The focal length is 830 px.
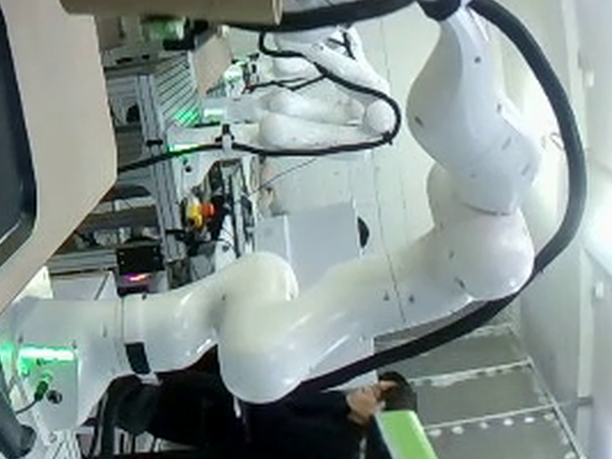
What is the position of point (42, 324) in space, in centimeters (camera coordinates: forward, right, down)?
(109.6, -35.6, 13.5)

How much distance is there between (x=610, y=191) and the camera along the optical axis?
12.905 feet

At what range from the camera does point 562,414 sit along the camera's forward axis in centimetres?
475.2

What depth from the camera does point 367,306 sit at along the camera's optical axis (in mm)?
1042

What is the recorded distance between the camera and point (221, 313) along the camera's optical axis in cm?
109.2

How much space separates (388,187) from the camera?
516.0 cm

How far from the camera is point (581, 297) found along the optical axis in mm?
4490

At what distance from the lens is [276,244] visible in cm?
279.5

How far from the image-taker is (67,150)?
984 mm

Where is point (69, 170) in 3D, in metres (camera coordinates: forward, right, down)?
(0.978, -0.285, -0.069)

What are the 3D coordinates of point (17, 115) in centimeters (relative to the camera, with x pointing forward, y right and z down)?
(79.4, -28.8, -11.2)

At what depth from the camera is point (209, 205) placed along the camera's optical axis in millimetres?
2767
